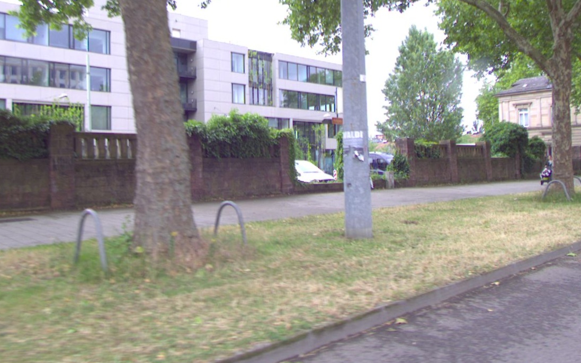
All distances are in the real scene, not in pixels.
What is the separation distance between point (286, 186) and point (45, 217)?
35.4 ft

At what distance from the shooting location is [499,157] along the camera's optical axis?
1418 inches

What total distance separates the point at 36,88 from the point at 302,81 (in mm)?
36863

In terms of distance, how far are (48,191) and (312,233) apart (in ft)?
28.3

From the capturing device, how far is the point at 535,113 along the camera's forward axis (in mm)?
65355

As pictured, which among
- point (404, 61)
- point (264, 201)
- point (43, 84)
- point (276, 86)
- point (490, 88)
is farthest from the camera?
point (490, 88)

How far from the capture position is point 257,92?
67157mm

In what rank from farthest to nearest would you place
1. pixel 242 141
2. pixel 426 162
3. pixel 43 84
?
pixel 43 84, pixel 426 162, pixel 242 141

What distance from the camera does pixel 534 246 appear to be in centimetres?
800

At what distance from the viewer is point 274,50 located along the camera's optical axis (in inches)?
2727

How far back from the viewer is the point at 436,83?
53.8 meters

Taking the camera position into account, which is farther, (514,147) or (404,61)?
(404,61)

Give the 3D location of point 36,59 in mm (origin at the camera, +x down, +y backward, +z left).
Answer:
(-11220, -47855, 24399)

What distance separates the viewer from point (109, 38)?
170 feet

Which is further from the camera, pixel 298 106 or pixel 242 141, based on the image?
pixel 298 106

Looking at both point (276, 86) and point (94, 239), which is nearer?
point (94, 239)

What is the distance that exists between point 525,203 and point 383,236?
838cm

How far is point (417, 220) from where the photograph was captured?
11.9 m

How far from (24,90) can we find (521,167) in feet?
136

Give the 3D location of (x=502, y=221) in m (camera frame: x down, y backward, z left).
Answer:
(0.78, -11.45, -4.37)

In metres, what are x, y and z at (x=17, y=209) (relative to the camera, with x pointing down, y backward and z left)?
(0.73, -13.63, 7.37)

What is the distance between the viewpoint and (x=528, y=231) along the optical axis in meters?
9.40

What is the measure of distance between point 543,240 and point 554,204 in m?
7.83
